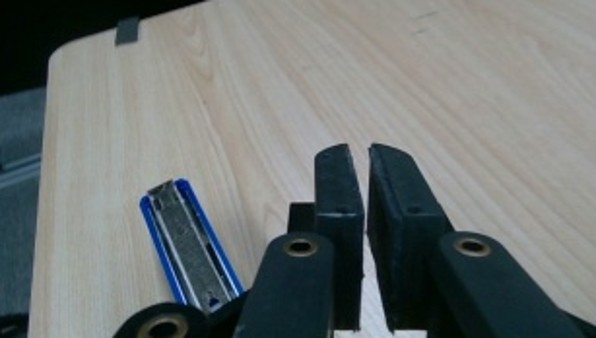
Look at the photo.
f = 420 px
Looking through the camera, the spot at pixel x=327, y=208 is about 80 mm away.
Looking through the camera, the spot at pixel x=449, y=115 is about 264 mm away.
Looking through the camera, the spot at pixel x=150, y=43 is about 387 mm away.
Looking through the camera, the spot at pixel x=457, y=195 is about 223 mm away.
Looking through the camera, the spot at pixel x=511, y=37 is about 310 mm away.
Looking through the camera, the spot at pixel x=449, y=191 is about 226 mm away.
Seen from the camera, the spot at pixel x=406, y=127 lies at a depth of 264 mm.
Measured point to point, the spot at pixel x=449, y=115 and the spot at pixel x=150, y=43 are 273 mm apart.
